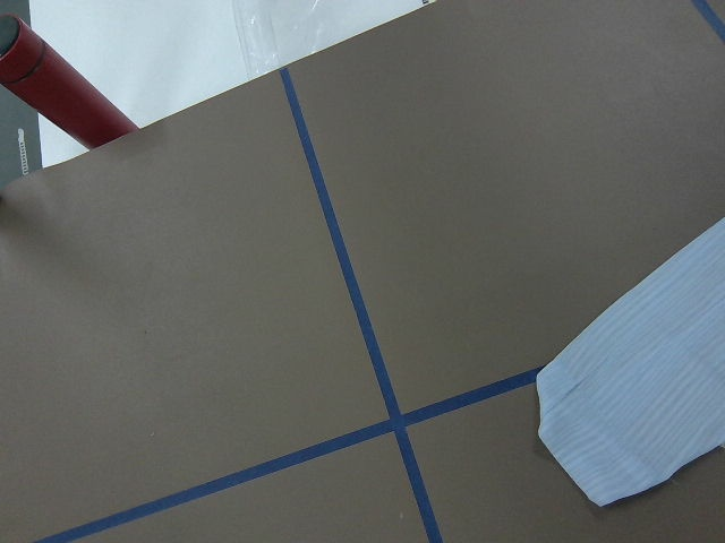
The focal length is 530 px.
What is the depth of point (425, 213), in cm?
49.2
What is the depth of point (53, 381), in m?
0.526
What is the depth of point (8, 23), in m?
0.513
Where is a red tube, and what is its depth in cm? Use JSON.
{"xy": [62, 92], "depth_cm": 56.7}
